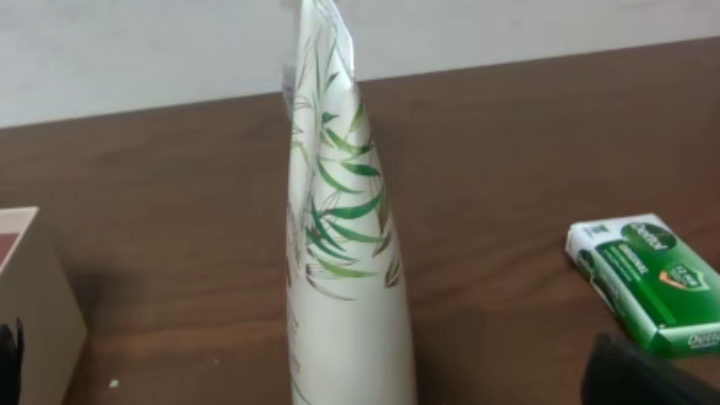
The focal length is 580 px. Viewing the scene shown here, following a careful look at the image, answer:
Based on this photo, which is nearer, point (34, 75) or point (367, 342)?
point (367, 342)

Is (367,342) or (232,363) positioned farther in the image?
(232,363)

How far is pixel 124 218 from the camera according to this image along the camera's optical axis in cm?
42.2

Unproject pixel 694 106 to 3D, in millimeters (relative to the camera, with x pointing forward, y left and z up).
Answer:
(527, -290, 84)

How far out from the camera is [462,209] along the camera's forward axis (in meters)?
0.417

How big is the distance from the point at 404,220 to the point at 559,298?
113 millimetres

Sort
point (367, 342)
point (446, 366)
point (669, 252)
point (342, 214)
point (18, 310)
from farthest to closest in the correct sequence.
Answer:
point (669, 252)
point (446, 366)
point (18, 310)
point (367, 342)
point (342, 214)

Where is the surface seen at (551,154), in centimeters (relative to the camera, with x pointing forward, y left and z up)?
(47.3, -15.0, 3.9)

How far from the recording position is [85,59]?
1.754 feet

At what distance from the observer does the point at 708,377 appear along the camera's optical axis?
0.297m

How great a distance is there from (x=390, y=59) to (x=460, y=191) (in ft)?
0.710

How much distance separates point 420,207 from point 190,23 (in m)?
0.294

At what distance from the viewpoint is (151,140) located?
52.4 centimetres

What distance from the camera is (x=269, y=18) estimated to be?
1.790 feet

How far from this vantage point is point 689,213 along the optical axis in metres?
0.404

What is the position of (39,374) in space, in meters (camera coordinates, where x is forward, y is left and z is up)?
(0.261, 0.151, -0.081)

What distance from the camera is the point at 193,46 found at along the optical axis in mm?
548

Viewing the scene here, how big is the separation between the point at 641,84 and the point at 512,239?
28.8 cm

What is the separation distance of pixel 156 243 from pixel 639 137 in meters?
0.392

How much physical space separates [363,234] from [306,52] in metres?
0.054

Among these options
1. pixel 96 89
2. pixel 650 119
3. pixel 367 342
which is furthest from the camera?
pixel 96 89

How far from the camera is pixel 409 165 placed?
0.469 metres

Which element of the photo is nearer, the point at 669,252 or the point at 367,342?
the point at 367,342
